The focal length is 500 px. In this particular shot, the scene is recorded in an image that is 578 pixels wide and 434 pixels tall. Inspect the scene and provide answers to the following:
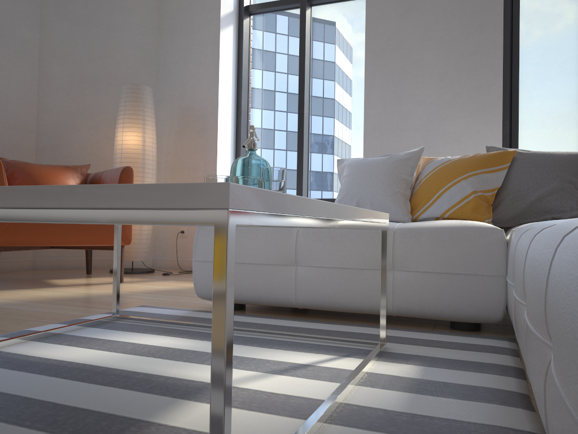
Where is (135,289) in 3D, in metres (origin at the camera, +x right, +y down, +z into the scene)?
(-0.94, 0.44, 3.08)

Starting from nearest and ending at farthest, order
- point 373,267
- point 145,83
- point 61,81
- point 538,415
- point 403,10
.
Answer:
point 538,415 < point 373,267 < point 403,10 < point 61,81 < point 145,83

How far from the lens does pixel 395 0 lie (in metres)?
3.86

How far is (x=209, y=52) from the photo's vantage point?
4452 mm

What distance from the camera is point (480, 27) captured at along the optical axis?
3.63 meters

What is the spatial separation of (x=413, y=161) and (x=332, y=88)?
1991 millimetres

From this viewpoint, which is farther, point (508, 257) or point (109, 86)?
point (109, 86)

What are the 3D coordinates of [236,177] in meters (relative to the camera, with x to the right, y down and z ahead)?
(-0.14, -0.11, 1.36)

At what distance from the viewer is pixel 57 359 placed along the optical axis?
4.57 ft

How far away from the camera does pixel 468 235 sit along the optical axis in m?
1.89

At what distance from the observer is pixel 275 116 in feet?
15.4

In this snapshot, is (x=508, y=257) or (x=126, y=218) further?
(x=508, y=257)

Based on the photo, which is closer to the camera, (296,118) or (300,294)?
(300,294)

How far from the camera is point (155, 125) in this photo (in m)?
4.23

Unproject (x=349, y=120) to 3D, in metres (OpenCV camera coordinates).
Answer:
(0.54, -0.86, 4.44)

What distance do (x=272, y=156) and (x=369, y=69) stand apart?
1258mm

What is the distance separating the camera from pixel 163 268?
4.54 meters

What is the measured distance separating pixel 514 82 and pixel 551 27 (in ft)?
1.63

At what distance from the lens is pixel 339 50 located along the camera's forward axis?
4497 millimetres

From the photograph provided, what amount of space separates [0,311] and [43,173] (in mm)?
1466

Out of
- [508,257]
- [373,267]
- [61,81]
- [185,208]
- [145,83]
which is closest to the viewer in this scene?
[185,208]

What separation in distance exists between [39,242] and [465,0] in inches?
133

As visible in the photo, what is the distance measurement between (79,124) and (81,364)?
11.5ft
